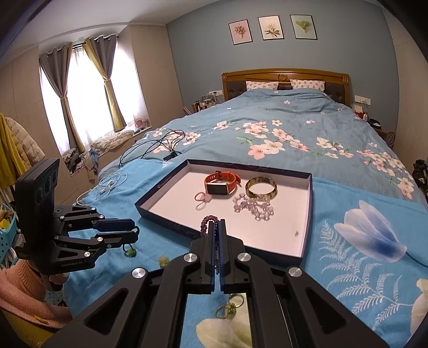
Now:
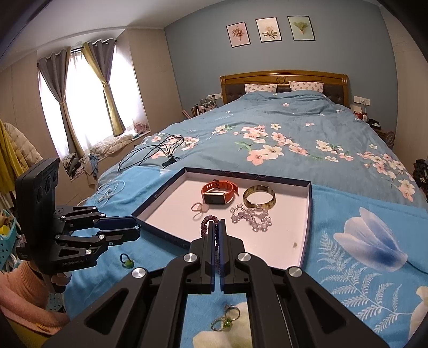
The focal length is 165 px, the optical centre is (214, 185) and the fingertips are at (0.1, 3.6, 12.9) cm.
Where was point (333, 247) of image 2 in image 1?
[334, 236]
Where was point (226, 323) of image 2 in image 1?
[230, 310]
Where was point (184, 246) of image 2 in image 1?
[187, 235]
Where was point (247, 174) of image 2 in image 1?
[249, 166]
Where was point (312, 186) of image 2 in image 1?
[313, 178]
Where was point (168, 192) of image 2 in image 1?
[171, 183]
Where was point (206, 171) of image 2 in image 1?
[209, 162]
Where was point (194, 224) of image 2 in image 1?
[198, 213]
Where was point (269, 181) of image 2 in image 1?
[271, 172]
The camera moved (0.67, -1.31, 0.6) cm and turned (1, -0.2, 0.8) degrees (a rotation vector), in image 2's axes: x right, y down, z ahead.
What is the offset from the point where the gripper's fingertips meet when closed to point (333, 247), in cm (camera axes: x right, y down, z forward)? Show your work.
Match in image 1: (334, 236)
Lens distortion: too large to triangulate
Estimated depth ~ 18.2 cm
Right of the camera ~ 17.4 cm
Down from the camera ~ 9.1 cm
From the fingertips = (right, down, depth) - fingertips = (17.4, 9.1, 18.2) - (0.1, 3.6, 12.9) = (17.3, 5.5, 5.3) cm
Between the fingers? no
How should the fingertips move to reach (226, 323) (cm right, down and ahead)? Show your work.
Match in image 1: (230, 310)
Lens distortion: too large to triangulate
Estimated depth ~ 13.7 cm
Right of the camera ~ 1.3 cm
Down from the camera ~ 15.7 cm
From the fingertips = (right, down, depth) - fingertips = (1.3, 15.7, 13.7) - (0.1, 3.6, 12.9) = (1.2, 12.1, 0.8) cm
Between the fingers? no
